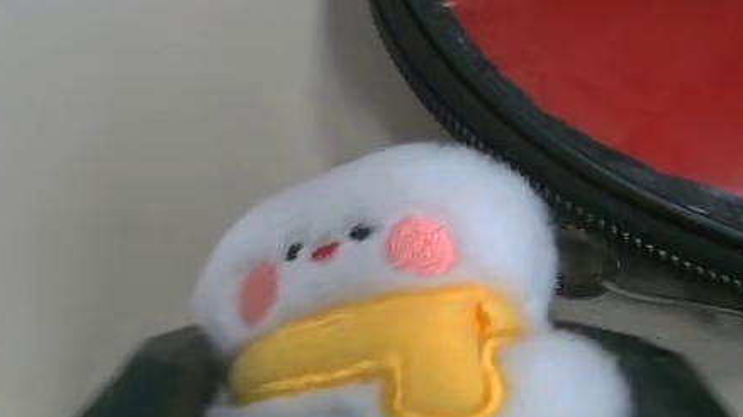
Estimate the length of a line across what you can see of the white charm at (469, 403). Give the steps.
Physical size: about 4.9 cm
Edge pixels: (219, 400), (628, 406)
Apparent size = sqrt((628 - 219)^2 + (406 - 400)^2) = 409 px
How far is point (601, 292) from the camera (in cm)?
10.7
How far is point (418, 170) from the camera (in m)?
0.088
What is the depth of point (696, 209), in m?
0.089
